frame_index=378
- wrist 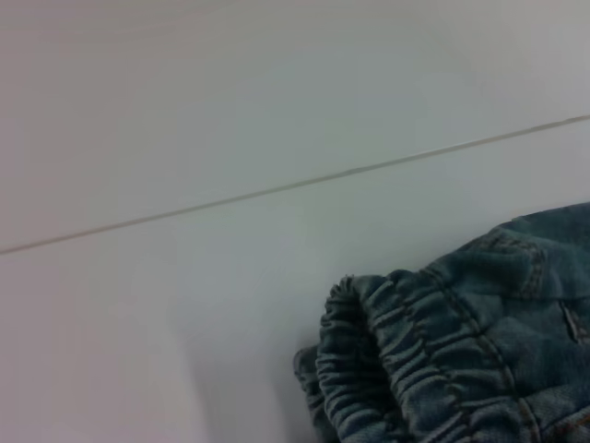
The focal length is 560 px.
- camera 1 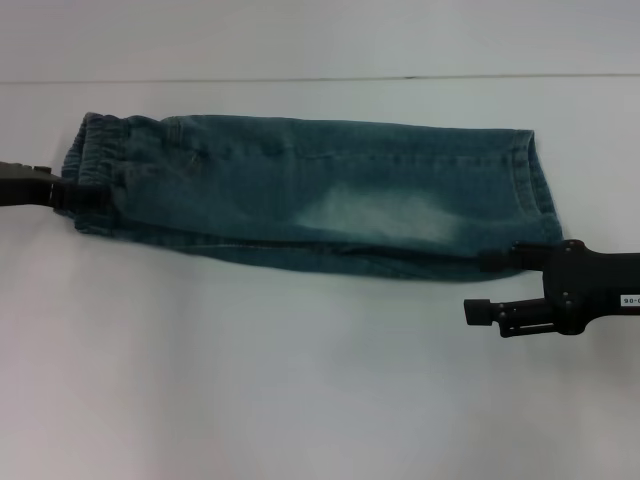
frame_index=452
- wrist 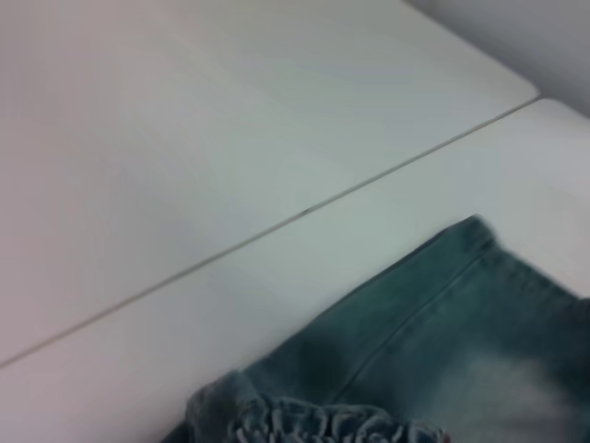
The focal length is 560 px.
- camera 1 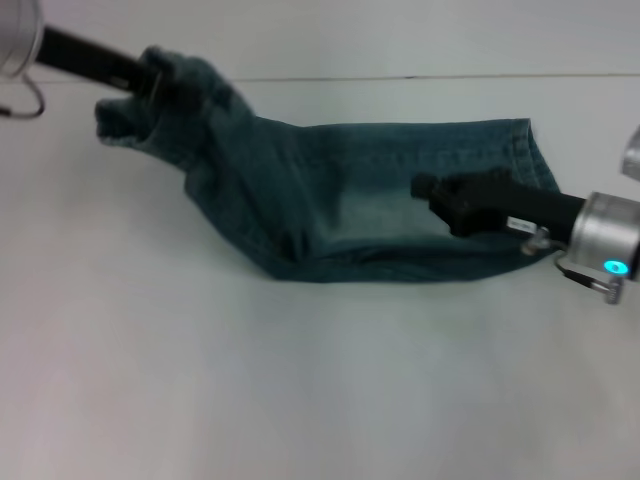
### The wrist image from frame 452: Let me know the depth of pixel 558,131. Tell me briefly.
Depth: 28.8 in.

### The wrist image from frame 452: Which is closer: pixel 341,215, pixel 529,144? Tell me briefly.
Should be pixel 341,215.

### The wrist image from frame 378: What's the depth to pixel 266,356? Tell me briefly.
10.8 in, roughly.

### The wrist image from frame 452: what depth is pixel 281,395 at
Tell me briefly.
Its depth is about 15.3 in.

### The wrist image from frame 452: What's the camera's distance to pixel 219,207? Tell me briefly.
That's 20.1 in.

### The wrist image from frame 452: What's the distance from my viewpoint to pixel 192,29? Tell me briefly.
Close to 28.2 in.

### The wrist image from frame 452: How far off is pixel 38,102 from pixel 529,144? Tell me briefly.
roughly 22.0 in

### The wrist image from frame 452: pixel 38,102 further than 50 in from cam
no

